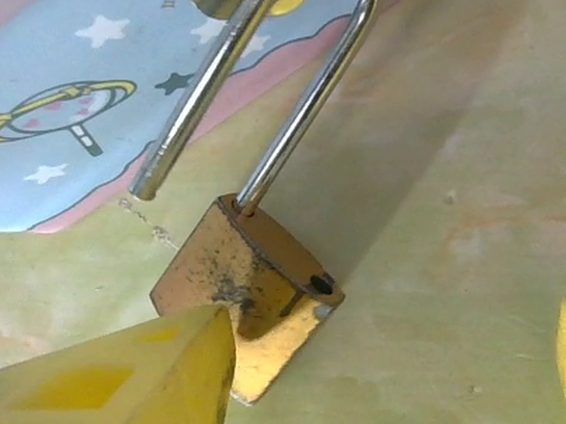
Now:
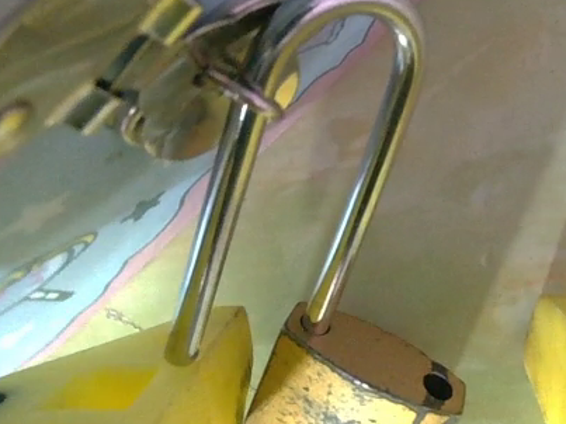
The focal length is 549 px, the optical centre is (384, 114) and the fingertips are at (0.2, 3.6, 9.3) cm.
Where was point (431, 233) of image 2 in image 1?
[407, 167]
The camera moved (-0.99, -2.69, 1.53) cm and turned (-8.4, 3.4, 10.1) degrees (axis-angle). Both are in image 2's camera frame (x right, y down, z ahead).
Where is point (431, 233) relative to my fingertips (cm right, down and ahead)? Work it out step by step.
Match in image 1: (407, 167)
Lens distortion: small
Without the rotation = (407, 167) rotated by (8.4, -3.4, -10.1) degrees = (376, 85)
Parallax in y = 85 − 233 = -148 px
Pixels from centre = 85 − 114 = -29 px
Depth = (focal length × move down − pixels from centre × move ahead) ÷ parallax = (549 × (-2.69) − (-29) × 1.53) ÷ (-148) = (-1476.81 − (-44.37)) ÷ (-148) = -1432.44 ÷ (-148) = 9.7 cm
Right of the camera = (x − centre x) × depth ÷ focal length = (431 − 384) × 9.7 ÷ 549 = 0.8 cm
Down from the camera = (y − centre y) × depth ÷ focal length = (233 − 114) × 9.7 ÷ 549 = 2.1 cm
Offset = (right, down, depth) − fingertips = (0.8, 2.1, 9.7) − (0.2, 3.6, 9.3) = (0.6, -1.5, 0.4) cm
Between the fingers? maybe
